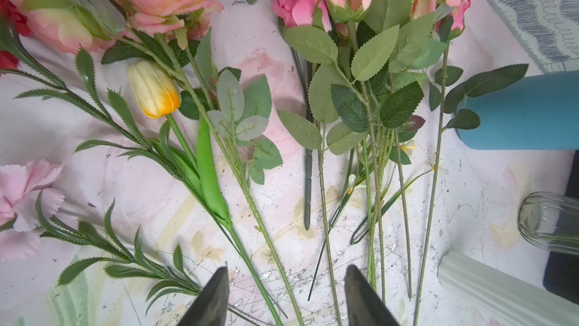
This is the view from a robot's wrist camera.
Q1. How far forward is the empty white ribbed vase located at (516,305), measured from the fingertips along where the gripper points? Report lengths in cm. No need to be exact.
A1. 11 centimetres in the pointing direction.

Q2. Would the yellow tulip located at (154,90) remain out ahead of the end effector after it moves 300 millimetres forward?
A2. Nope

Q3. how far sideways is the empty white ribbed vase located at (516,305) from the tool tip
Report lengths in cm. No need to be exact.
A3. Looks like 28 centimetres to the right.

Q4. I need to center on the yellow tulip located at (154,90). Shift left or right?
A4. The yellow tulip located at (154,90)? left.

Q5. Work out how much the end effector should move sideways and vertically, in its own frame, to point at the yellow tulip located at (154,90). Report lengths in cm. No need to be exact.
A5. You'd move 10 centimetres to the left and 4 centimetres up.

